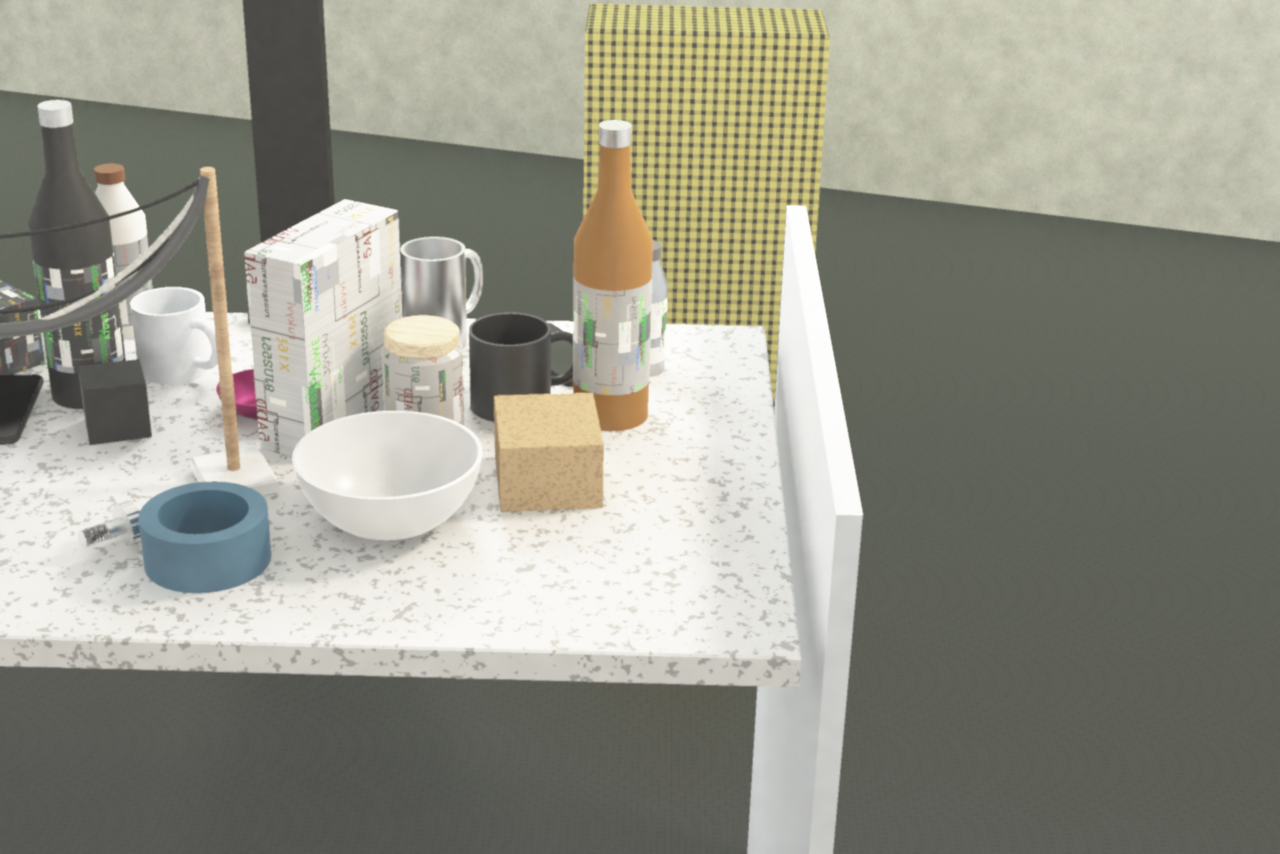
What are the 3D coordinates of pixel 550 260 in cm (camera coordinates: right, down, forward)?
(-20.5, -38.1, 424.1)

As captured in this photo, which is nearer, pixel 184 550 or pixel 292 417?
pixel 184 550

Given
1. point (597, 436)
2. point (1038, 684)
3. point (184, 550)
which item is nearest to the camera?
point (184, 550)

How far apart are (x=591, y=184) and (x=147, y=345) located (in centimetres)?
162.1

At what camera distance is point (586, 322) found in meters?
1.782

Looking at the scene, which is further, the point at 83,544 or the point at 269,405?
the point at 269,405

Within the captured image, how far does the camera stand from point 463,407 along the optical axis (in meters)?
1.793

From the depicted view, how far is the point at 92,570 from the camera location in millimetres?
1575

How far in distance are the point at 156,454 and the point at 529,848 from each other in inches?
35.42

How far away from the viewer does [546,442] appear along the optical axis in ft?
5.447

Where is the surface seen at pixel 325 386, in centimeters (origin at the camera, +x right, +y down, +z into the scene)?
(-29.6, -3.8, 174.3)

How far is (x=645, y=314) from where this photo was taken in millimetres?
1788

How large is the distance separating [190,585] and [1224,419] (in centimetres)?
254.4

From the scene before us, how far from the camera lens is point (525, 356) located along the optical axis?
5.929 feet

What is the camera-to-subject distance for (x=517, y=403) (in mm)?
1729

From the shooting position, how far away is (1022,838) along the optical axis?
2.461 m

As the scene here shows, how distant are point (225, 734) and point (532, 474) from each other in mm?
1149
